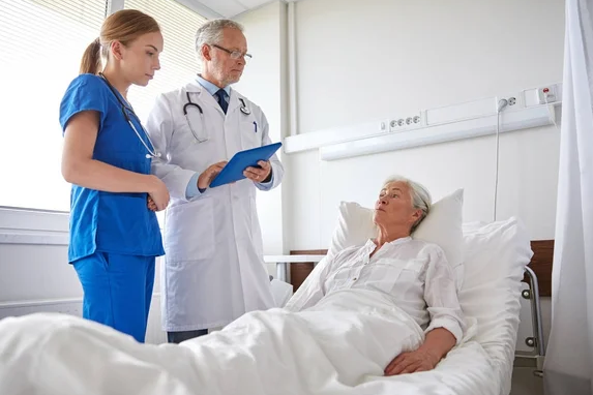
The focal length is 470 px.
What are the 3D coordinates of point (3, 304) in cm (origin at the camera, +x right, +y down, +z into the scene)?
(-109, 40, 173)

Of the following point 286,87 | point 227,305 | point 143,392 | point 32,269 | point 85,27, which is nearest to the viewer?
point 143,392

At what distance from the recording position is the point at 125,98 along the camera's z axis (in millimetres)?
1397

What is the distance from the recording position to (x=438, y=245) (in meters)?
1.59

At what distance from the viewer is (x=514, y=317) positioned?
1429 millimetres

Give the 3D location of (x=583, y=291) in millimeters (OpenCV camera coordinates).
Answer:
(848, 277, 1383)

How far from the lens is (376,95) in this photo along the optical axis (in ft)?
8.59

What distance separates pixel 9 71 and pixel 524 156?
2339 millimetres

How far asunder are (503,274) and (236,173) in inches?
37.9

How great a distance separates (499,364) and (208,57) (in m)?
1.39

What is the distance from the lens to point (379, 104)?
8.52 feet

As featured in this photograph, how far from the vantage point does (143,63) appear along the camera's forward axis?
1385 mm

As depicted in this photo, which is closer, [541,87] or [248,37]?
[541,87]

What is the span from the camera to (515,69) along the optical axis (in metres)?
2.19

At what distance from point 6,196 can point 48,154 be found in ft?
0.95

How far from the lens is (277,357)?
827mm

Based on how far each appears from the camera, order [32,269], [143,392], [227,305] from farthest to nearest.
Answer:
[32,269] > [227,305] > [143,392]

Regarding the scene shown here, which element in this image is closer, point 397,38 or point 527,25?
point 527,25

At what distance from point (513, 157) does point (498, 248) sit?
2.17 feet

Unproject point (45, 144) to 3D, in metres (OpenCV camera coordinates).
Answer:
(-1.18, -0.25, 2.19)

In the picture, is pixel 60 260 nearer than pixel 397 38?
Yes

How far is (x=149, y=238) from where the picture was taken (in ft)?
4.26

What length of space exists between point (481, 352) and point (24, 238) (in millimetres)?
1751
